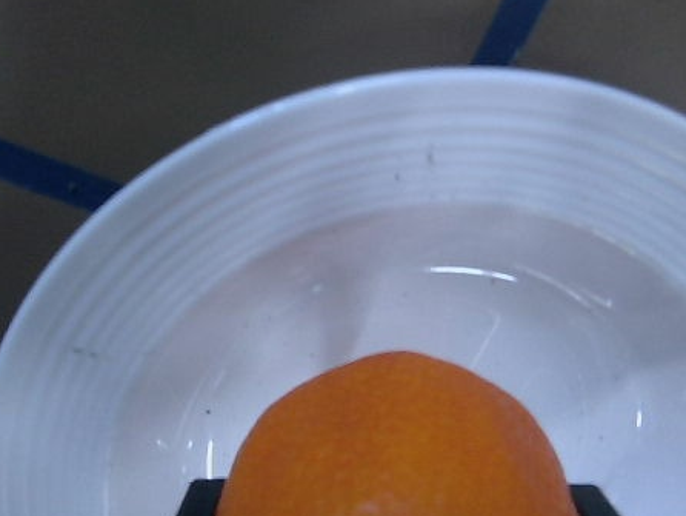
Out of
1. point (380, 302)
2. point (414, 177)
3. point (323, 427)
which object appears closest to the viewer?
point (323, 427)

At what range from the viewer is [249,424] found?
190mm

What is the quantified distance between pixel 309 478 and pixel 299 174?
0.062 m

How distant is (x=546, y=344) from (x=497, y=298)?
0.068 ft

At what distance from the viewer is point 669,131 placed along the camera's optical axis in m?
0.151

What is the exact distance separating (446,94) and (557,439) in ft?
0.367

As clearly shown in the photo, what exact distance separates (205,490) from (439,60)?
11.0 cm

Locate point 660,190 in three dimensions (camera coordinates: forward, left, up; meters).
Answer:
(0.159, -0.070, 0.015)

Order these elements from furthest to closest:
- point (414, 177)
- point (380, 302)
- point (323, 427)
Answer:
1. point (380, 302)
2. point (414, 177)
3. point (323, 427)

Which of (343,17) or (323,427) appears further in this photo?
(343,17)

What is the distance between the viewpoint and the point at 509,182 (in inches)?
6.34

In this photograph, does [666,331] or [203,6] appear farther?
[666,331]

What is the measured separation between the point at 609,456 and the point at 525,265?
0.220ft

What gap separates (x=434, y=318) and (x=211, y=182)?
0.071 meters

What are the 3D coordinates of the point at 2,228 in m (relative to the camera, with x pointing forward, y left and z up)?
(0.174, 0.084, 0.007)

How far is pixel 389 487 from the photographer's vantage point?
0.403 feet

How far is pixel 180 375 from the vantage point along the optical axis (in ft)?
0.577

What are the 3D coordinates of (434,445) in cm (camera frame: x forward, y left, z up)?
(12.7, -1.6, -3.4)

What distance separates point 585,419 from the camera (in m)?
0.202

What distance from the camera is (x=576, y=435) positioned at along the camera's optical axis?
204 millimetres

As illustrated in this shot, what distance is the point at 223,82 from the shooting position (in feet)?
0.547

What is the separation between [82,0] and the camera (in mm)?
158
